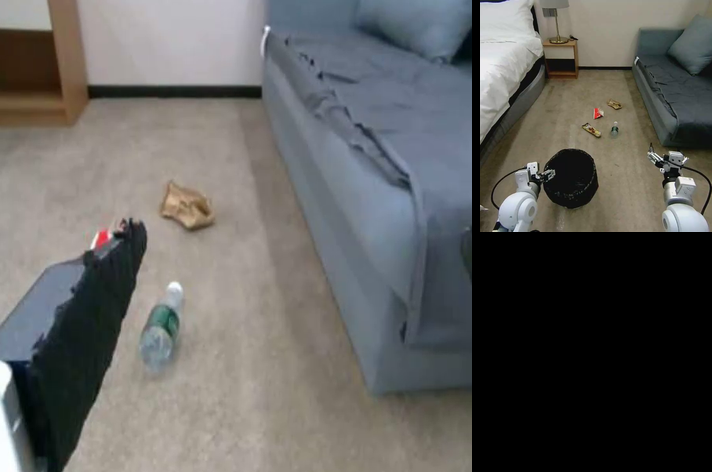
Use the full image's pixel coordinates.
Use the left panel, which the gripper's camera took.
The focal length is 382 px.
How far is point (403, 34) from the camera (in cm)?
126.8
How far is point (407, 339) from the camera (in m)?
0.534
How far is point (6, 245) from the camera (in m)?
0.931
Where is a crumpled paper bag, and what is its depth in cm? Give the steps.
Location: (186, 206)
Opposite edges: (163, 196), (213, 221)
Apparent span = √((213 − 163)² + (221 − 196)²) = 56 px
Real span ≈ 16.0 cm
Distance = focal length × real span / apparent span = 382 × 16.0 / 56 = 109.1 cm
